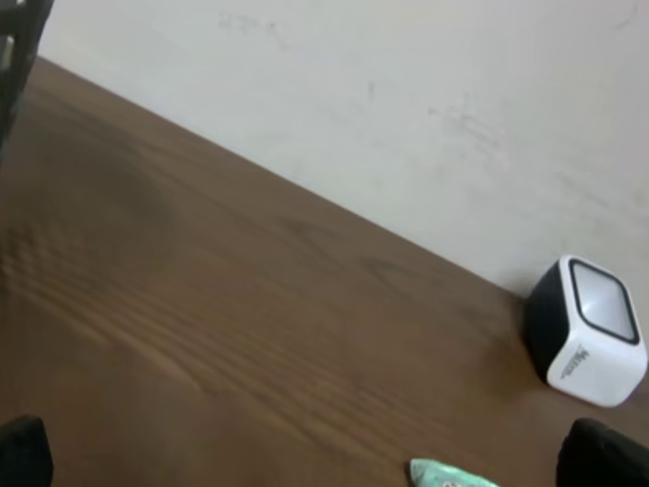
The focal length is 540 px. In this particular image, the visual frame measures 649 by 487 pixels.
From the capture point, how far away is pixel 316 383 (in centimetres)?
36.1

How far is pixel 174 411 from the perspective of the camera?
0.290m

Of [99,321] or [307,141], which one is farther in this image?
[307,141]

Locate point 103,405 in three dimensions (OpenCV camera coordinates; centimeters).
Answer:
(-11.6, 8.5, 27.3)

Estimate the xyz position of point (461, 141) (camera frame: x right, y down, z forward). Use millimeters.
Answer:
(143, -107, 574)

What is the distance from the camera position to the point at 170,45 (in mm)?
572

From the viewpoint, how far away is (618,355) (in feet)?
1.566

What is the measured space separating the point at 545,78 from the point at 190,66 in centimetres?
36.5

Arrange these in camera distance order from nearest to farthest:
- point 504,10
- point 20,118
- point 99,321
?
point 99,321 → point 20,118 → point 504,10

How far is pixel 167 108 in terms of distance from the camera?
601 mm

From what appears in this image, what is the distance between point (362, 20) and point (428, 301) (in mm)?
285

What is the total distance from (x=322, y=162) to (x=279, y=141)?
53mm

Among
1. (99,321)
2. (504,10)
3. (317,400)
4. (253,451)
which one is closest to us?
(253,451)

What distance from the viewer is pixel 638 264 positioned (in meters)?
0.605

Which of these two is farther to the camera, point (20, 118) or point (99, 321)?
point (20, 118)

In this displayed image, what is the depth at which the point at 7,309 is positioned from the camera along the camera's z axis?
0.294 meters

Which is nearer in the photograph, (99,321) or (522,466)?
(99,321)

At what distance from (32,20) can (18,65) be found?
1.7 centimetres

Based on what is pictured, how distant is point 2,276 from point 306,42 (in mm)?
373

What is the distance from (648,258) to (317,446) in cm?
47.0

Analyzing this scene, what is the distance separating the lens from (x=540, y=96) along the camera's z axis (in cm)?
54.6

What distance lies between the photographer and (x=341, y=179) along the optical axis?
2.000 feet

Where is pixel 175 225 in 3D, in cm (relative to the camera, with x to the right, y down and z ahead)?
(-12.3, -1.5, 44.0)
